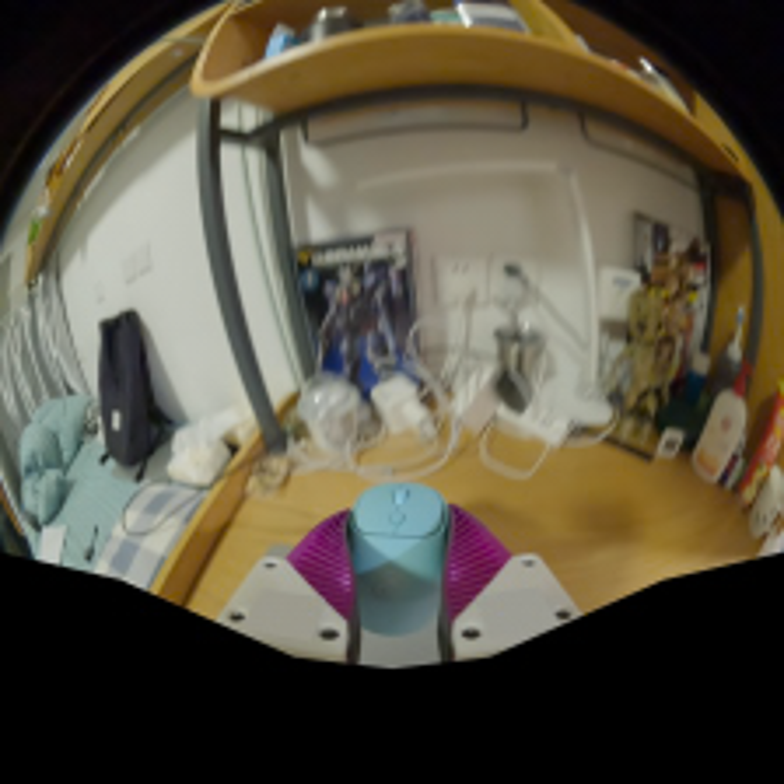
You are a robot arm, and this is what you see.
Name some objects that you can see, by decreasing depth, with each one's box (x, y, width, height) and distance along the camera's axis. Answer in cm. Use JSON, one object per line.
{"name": "white plastic bag", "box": [168, 441, 63, 45], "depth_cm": 53.4}
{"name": "white power adapter", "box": [371, 374, 67, 67], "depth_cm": 47.6}
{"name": "blue robot model box", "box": [298, 231, 118, 165], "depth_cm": 45.8}
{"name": "clear plastic container", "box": [298, 374, 62, 81], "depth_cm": 43.2}
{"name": "white power strip", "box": [497, 402, 77, 46], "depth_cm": 41.6}
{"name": "white charging cable", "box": [480, 354, 73, 126], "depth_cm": 40.6}

